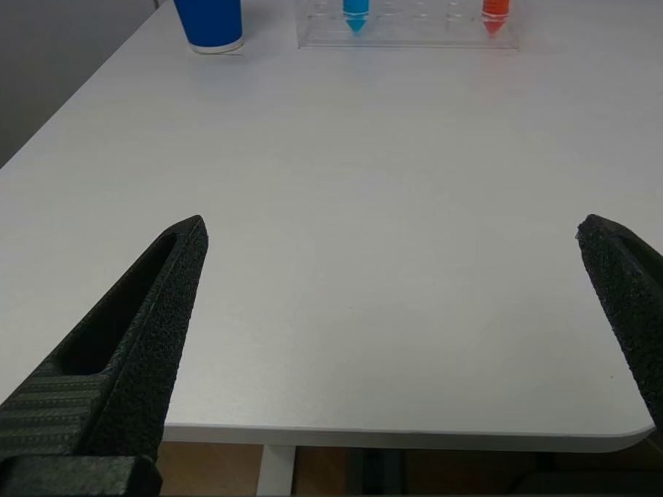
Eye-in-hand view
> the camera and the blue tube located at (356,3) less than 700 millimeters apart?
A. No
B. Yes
B. Yes
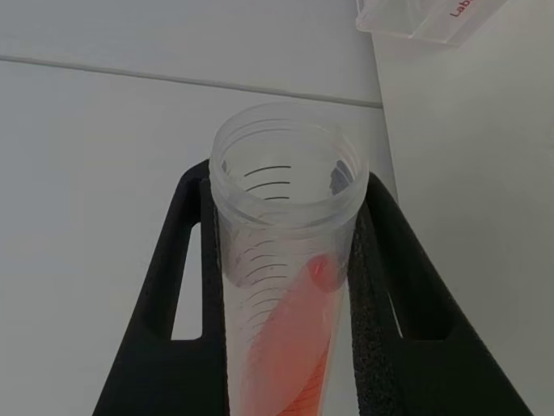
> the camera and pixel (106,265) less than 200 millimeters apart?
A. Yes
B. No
B. No
